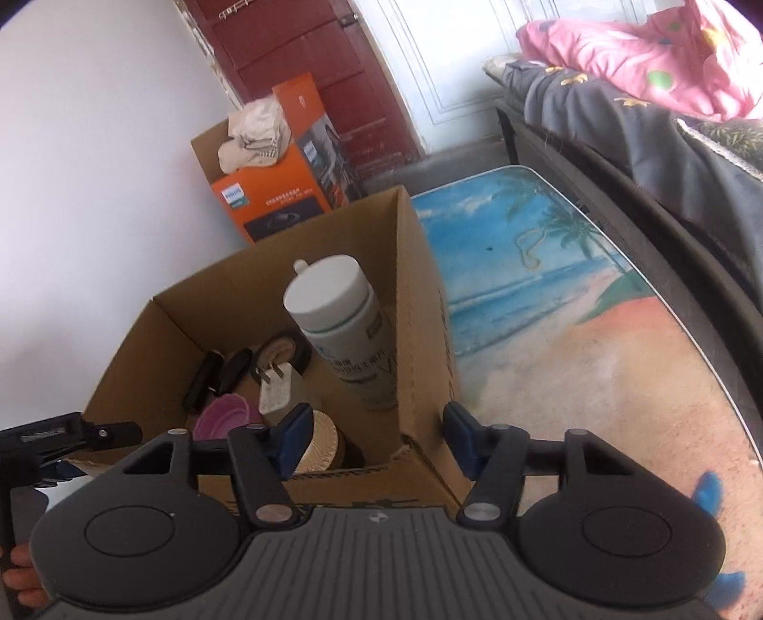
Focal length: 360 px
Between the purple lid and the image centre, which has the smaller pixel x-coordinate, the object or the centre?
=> the object
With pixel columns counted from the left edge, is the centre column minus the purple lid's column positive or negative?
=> positive
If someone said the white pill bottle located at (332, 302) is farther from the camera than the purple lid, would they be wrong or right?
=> wrong
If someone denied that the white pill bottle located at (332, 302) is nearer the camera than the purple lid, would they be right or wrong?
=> wrong
